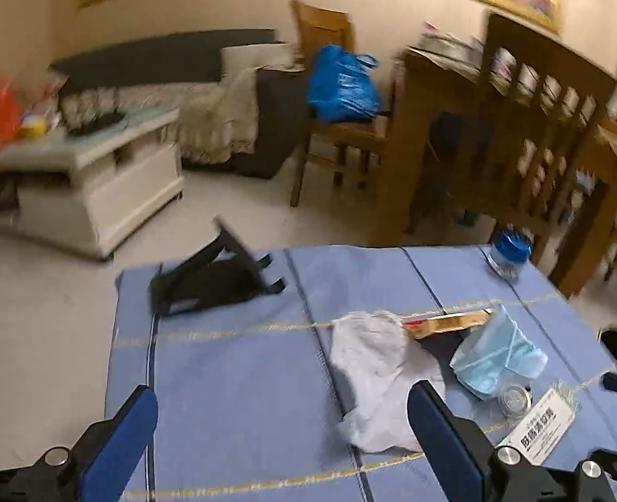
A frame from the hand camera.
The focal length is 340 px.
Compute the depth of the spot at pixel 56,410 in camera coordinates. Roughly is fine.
59cm
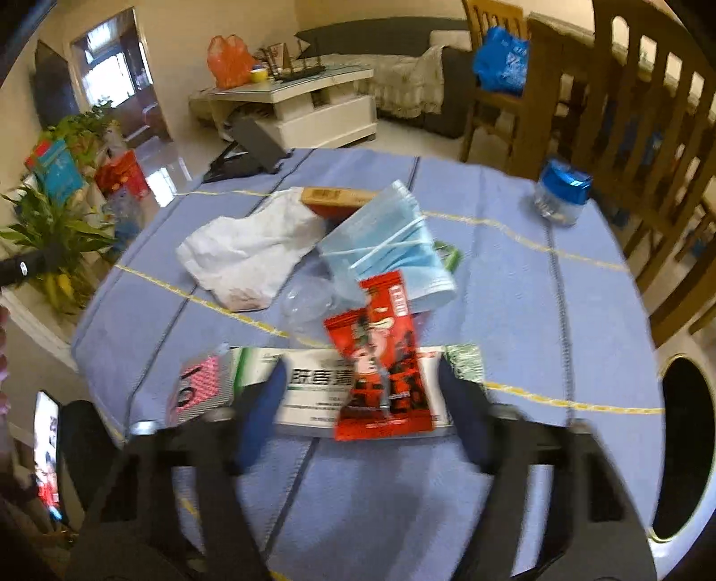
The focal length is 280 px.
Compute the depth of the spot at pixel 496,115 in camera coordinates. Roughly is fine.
134cm
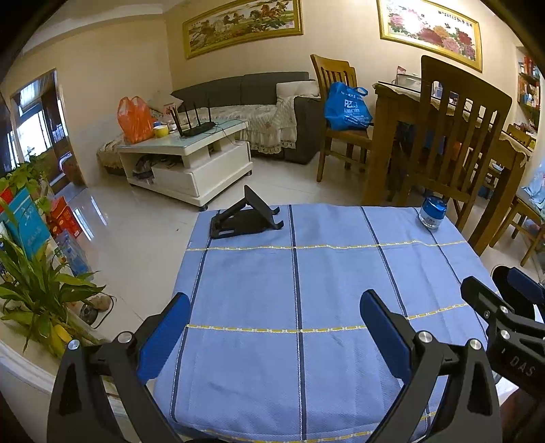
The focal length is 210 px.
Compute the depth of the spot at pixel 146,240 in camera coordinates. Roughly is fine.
111cm
